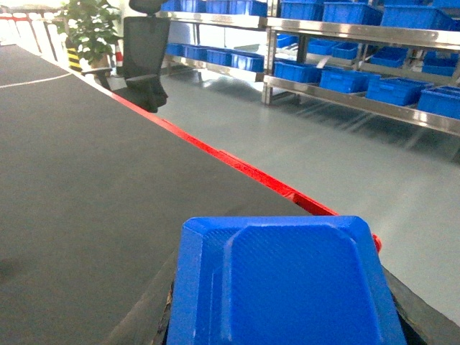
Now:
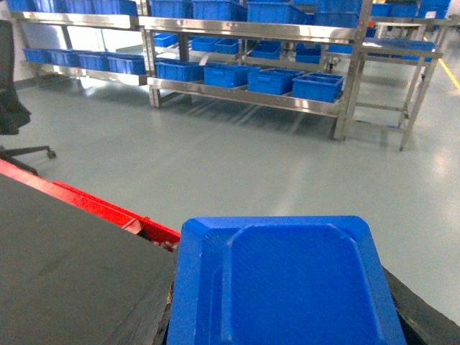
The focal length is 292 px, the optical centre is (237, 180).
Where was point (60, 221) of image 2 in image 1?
[232, 181]
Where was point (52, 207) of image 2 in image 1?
[223, 169]
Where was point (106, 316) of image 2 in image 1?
hidden
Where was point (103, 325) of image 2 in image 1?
hidden
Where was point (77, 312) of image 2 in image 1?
hidden
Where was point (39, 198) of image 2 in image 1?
[211, 160]
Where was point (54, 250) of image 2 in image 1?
[232, 202]
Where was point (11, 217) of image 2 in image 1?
[194, 171]
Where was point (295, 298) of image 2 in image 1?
on the gripper
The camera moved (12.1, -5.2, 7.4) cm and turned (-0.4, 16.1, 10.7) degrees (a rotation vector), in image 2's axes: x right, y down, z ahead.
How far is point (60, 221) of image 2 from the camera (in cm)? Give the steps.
Same point in image 1: (232, 181)
Lens distortion: small
Corrected for the turn = (232, 181) rotated by (0.4, -16.1, -10.7) degrees = (148, 188)
Parallax in x = 148 - 60 = 88 px
Pixels from centre = 148 - 237 = -89 px
Depth = (focal length * move right - pixels from centre * move ahead) / parallax = (292 * 12.1 - (-89) * 7.4) / 88 = (3533.2 - (-658.6)) / 88 = 4191.8 / 88 = 47.6 cm
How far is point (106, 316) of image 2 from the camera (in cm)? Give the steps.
Same point in image 1: hidden, so can't triangulate
Depth by eye ≈ 33.6 cm
